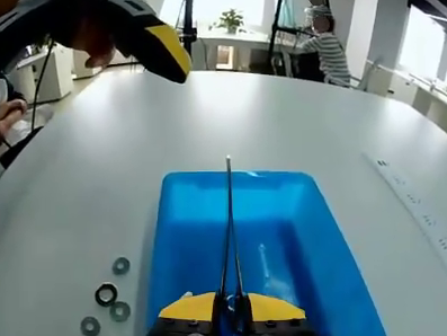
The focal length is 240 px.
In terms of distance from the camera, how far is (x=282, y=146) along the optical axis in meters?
0.34

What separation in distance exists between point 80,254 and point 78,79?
14.062ft

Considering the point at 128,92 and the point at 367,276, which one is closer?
the point at 367,276

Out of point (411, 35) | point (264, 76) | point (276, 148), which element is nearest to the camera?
point (276, 148)

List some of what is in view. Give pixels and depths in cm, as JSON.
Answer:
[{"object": "container", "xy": [267, 239], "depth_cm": 19.7}]

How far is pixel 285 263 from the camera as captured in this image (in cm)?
17.7

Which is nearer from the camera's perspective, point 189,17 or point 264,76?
point 264,76

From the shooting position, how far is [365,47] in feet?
10.00

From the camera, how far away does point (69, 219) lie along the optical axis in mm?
199

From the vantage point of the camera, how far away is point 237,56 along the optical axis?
3060 mm

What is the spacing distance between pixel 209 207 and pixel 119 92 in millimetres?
438

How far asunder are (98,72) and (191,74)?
12.966 feet

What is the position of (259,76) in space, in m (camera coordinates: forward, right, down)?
(0.691, 0.108, -0.285)

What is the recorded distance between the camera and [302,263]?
6.86 inches

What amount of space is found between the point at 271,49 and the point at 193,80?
4.574ft

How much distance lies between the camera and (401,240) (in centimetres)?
19.9

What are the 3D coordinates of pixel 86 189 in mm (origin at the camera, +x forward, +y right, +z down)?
(235, -154, 22)

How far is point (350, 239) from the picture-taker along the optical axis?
0.662 feet
